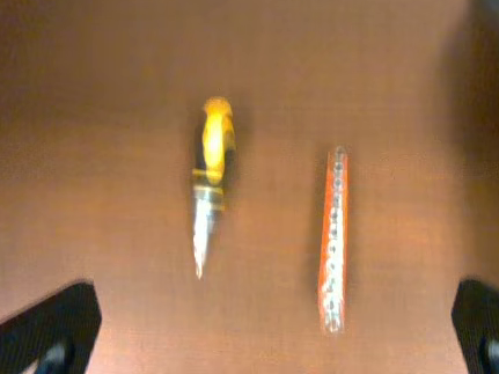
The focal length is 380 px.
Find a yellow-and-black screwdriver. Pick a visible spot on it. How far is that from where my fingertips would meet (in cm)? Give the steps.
Where the fingertips would meet: at (275, 299), depth ≈ 9.5 cm
Yellow-and-black screwdriver: at (214, 143), depth ≈ 30.7 cm
Ahead = object depth - fingertip depth = 30.7 - 9.5 = 21.2 cm
Right of the fingertips ≈ -5.2 cm
Down from the fingertips ≈ -5.3 cm
Straight-line distance = √(ahead² + right² + down²) = √(21.2² + (-5.2)² + (-5.3)²) = 22.5 cm
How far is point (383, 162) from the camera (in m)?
0.328
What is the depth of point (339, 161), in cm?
33.0
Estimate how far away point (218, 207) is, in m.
0.321
